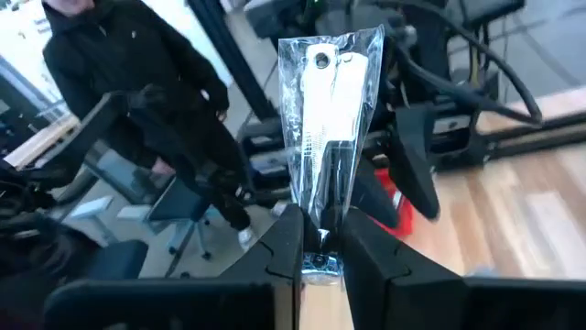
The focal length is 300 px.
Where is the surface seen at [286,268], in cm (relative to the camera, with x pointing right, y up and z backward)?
(-0.1, -2.1, -6.2)

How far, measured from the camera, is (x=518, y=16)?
258.0cm

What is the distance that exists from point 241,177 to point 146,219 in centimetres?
123.3

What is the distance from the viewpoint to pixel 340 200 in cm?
9.7

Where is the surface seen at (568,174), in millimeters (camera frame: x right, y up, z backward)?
(510, -16, -546)

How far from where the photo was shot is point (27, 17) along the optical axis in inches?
132.09

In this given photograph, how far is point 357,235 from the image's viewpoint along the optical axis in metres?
0.080

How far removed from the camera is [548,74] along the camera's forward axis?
1.921 m

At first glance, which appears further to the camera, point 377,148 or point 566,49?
point 566,49

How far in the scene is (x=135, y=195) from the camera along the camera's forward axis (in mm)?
2011

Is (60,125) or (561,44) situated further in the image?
(60,125)

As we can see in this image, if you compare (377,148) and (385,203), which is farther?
(377,148)

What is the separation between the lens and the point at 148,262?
2.186 meters

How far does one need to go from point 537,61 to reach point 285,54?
8.829 feet

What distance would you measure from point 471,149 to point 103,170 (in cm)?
213.6

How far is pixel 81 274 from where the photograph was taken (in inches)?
61.51

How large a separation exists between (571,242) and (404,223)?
9.89 inches

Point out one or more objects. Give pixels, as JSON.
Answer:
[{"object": "clear packet", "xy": [326, 119]}]
